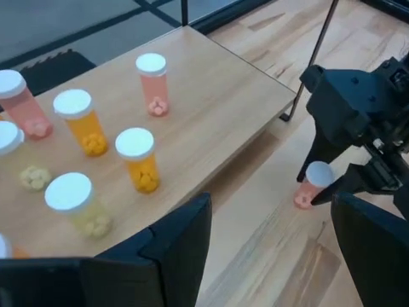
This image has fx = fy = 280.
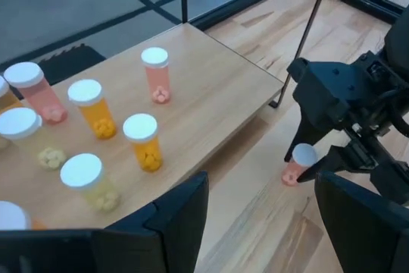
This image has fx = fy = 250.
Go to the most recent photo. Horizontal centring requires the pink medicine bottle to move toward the right.
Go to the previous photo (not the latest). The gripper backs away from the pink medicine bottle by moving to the right.
